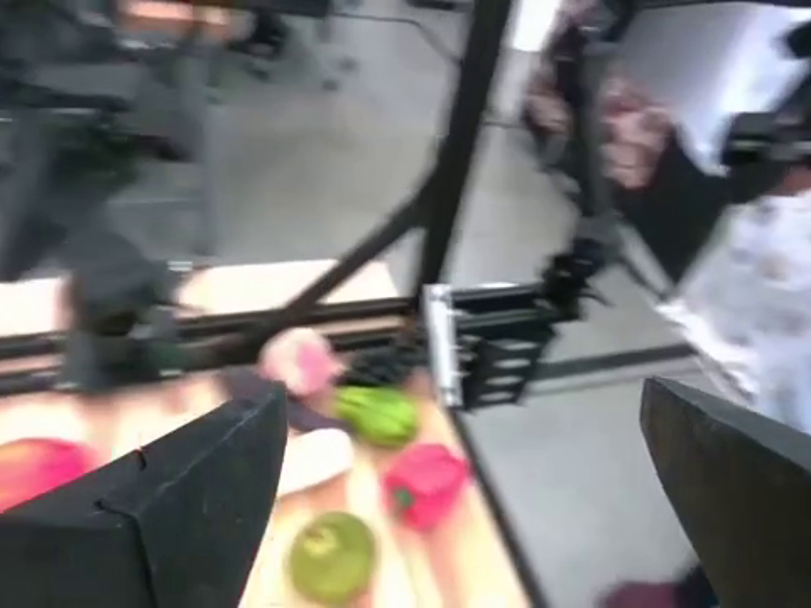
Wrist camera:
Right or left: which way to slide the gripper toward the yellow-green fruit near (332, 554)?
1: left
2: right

1: left

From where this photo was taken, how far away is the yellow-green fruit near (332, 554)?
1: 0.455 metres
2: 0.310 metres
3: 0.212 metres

1: 0.455 metres

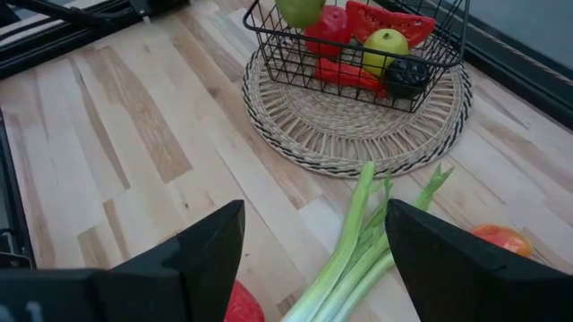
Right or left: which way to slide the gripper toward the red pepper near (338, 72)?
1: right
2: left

1: right

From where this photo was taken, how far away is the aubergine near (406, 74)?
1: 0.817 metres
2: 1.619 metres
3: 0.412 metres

3: 0.412 metres

